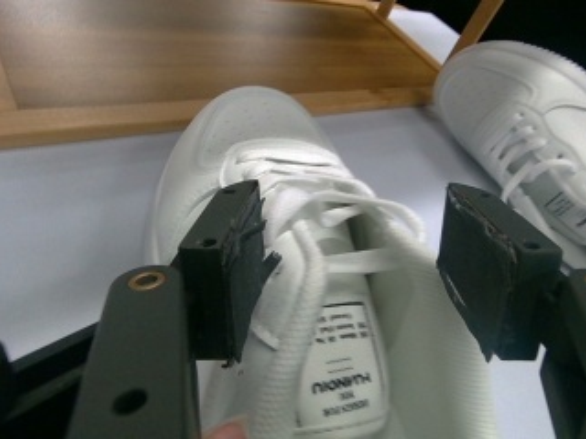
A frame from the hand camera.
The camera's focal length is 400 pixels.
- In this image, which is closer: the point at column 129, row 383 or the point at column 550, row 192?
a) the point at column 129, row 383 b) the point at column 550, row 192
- a)
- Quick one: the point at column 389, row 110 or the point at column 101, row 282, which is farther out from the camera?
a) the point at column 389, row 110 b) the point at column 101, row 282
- a)
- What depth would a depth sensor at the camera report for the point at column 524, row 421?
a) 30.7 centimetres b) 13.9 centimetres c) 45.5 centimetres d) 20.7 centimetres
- d)
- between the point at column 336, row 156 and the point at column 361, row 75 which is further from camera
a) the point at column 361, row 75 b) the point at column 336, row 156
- a)
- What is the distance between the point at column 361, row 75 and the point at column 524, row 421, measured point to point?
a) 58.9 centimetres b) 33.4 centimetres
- b)
